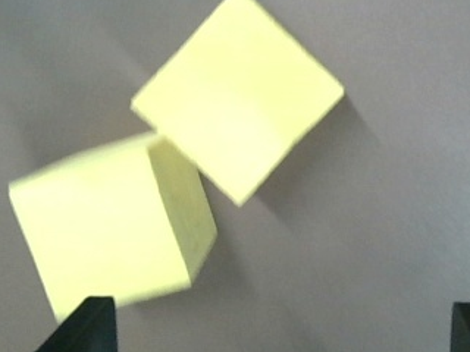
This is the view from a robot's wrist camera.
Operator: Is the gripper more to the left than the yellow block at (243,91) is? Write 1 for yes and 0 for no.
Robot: 0
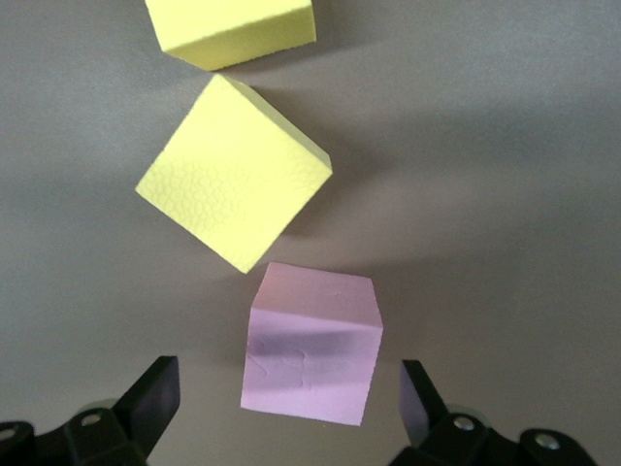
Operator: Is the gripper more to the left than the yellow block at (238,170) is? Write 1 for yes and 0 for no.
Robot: 0
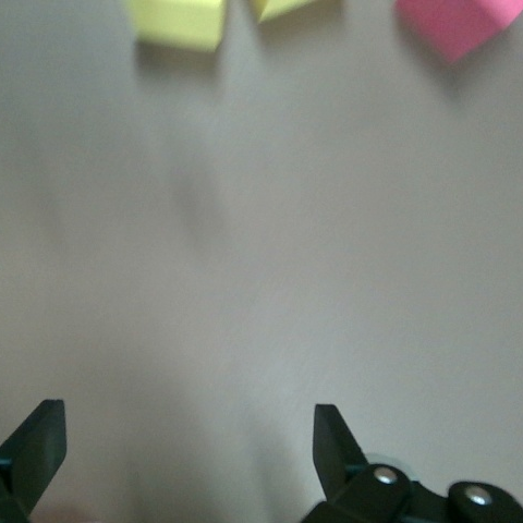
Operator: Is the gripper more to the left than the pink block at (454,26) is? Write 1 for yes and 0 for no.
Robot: 1
